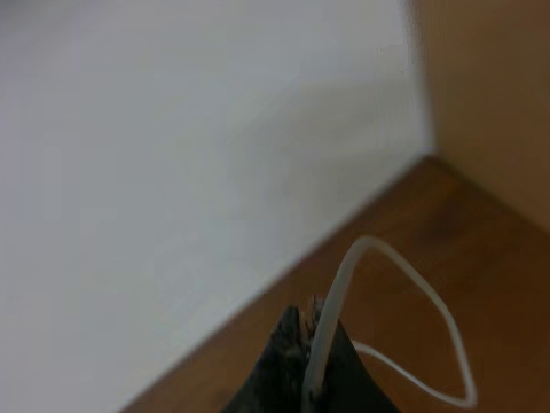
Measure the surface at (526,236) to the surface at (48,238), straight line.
45.6 centimeters
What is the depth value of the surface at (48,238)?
30.8 centimeters
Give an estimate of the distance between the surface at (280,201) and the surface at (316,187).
4.9 centimeters
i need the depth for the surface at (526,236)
38.1 centimeters
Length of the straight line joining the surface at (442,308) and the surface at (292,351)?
36.3 centimeters
